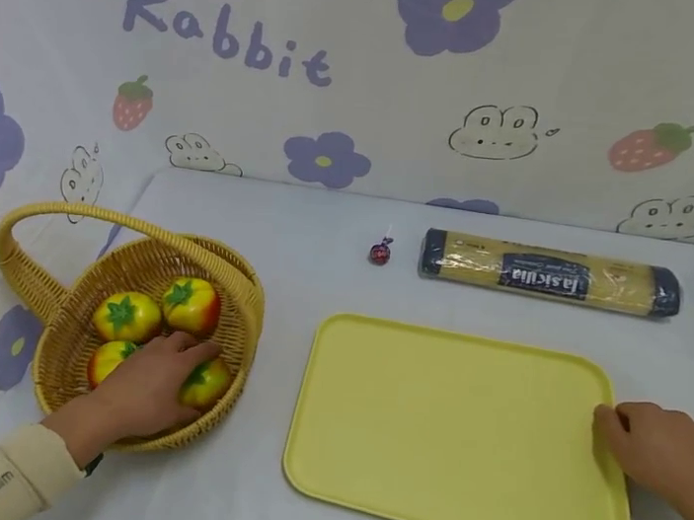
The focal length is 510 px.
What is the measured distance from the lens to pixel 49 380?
1.644ft

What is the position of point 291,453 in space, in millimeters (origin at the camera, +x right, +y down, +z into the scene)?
(-57, 215, 519)

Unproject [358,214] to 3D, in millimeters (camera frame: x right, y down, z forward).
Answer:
(13, -70, 725)

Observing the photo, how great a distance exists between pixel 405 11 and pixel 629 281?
0.42 m

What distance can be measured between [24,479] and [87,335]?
10.88 inches

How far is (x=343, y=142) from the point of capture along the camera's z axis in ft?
2.26

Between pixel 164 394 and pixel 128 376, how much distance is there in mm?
35

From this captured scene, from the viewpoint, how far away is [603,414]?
1.849ft

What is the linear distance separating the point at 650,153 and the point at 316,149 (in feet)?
1.25

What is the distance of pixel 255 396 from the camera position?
556 mm

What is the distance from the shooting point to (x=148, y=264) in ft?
2.07

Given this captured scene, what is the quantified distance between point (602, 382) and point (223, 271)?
43.4 cm

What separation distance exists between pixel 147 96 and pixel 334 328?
42.0 centimetres

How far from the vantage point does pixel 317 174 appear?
72.5 cm

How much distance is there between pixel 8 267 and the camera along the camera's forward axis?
43.9cm

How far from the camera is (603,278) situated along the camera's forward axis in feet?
2.14

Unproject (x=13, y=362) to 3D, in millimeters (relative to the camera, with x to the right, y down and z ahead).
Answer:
(-371, 129, 527)

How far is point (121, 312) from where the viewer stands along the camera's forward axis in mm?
539
